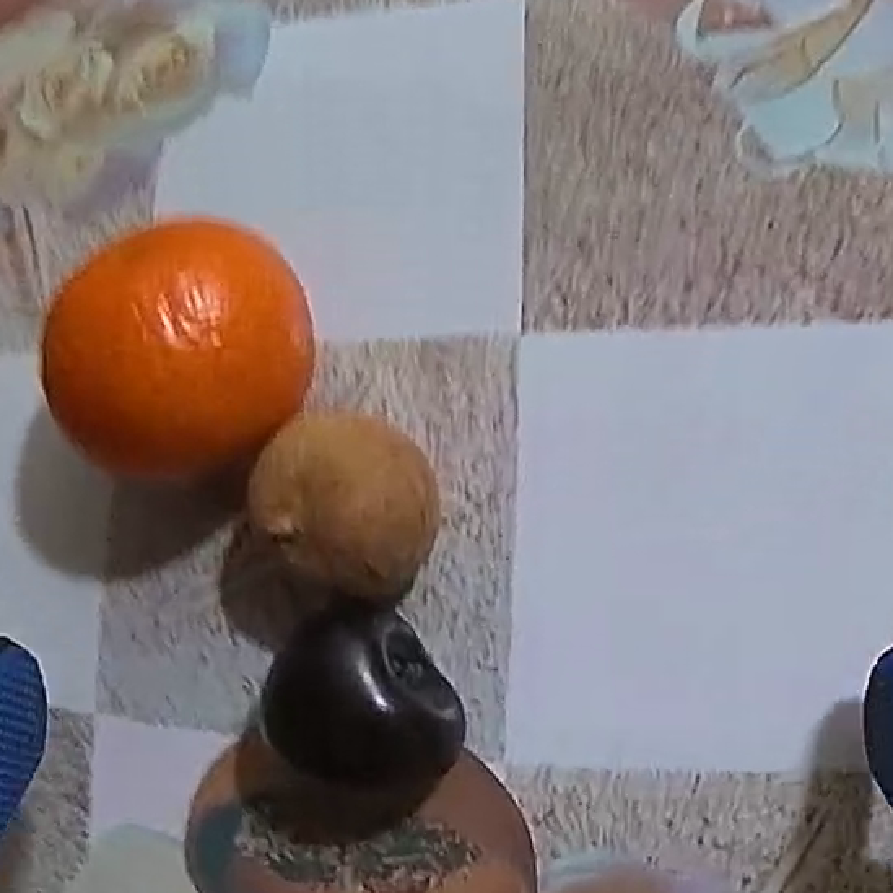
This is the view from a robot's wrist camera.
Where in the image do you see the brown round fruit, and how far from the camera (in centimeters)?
(342,501), 12 centimeters
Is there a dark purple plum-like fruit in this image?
Yep.
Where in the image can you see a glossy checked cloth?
(716,387)
